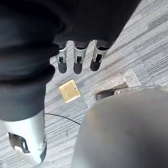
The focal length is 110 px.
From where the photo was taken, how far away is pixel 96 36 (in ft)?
0.24

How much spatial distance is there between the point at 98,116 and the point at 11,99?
0.13m

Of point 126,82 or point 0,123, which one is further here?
point 0,123

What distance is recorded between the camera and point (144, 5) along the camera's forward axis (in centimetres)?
54.8

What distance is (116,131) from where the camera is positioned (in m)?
0.12

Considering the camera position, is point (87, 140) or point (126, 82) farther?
point (126, 82)

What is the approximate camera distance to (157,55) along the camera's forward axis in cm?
55.0

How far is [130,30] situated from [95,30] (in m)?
0.60

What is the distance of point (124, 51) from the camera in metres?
0.57

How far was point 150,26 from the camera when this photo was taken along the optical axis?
1.804 ft

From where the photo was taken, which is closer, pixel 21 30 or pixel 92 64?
pixel 21 30

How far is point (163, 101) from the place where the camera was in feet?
0.47

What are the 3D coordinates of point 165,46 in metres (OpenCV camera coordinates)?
(0.388, -0.179, 0.541)

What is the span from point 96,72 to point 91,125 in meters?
0.48

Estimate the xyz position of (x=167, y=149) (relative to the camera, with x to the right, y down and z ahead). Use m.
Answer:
(0.066, 0.051, 0.085)

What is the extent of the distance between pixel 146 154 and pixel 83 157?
5.8 centimetres

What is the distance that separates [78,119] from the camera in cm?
60.5
